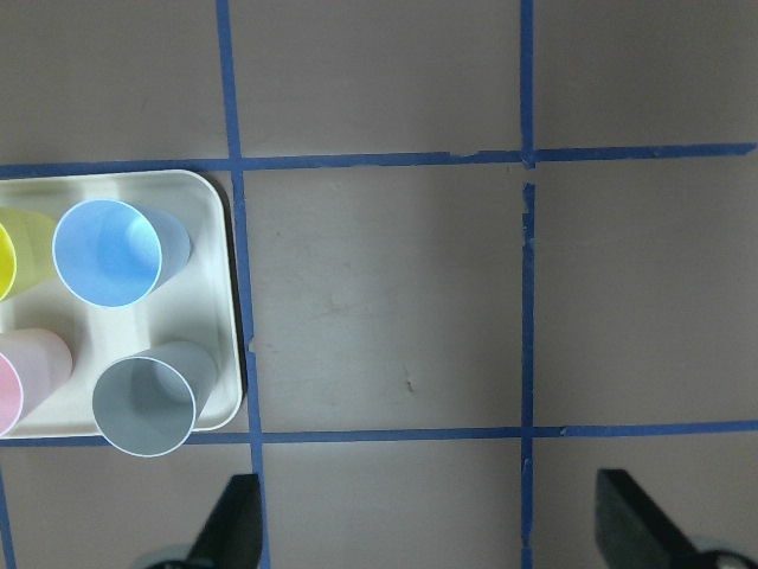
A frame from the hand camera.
**How deep is the cup at (116, 249) relative to the fingertips, in the gripper's pointing direction? Answer in a sentence.**
The along-axis distance from the fingertips to the cup at (116, 249) works out to 290 mm.

**Which direction, left or right, aligns the end effector with the cup at (116, 249)? Answer in a sentence.**
To line up with the cup at (116, 249), the gripper must shift left.

**In the gripper's frame, where vertically is the cup at (116, 249) compared with the gripper's line of pointing? Answer in a sentence.**
In end-effector coordinates, the vertical delta from the gripper's pointing axis to the cup at (116, 249) is 55 mm up.

